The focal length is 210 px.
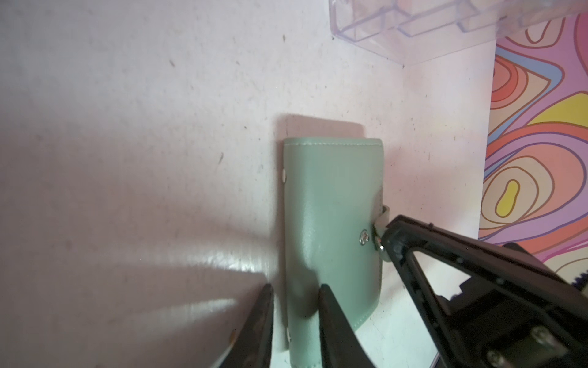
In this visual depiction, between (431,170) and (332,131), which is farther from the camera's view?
(431,170)

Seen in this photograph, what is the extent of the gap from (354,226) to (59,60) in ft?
0.39

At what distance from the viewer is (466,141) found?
0.35 metres

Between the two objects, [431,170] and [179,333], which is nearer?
[179,333]

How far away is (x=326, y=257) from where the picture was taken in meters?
0.10

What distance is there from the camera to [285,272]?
0.10m

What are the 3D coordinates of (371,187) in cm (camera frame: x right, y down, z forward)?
(4.5, 0.4, 12.1)

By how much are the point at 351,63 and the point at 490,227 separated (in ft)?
2.27

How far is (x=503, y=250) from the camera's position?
109mm

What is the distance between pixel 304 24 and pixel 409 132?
13.9cm

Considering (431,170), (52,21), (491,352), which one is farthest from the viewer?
(431,170)

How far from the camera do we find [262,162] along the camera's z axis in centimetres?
8.9

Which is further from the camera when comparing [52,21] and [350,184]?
[350,184]

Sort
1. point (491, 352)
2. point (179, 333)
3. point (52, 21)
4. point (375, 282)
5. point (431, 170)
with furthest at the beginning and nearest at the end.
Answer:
1. point (431, 170)
2. point (375, 282)
3. point (491, 352)
4. point (179, 333)
5. point (52, 21)

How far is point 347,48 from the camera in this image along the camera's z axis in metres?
0.12

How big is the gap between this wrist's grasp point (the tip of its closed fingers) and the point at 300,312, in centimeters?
0.6

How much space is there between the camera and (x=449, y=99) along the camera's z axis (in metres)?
0.27

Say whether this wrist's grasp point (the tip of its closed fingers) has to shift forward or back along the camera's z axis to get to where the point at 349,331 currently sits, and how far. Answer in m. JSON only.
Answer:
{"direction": "back", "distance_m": 0.027}

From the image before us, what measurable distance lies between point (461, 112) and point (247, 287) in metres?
0.38

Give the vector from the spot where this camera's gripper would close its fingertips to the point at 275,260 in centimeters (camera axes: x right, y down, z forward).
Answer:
(-0.9, -1.5, 0.5)

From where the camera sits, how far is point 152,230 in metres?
0.07

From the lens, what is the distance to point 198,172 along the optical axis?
72 millimetres

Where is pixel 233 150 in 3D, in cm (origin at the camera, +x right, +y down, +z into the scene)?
(-2.4, -1.1, 8.0)

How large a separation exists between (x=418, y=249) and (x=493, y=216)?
654mm

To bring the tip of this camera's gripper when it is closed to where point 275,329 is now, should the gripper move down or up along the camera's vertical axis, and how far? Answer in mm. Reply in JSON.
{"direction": "down", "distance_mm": 18}

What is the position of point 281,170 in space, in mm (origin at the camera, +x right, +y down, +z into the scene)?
(-6, -5, 97)

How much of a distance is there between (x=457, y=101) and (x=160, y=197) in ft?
1.23
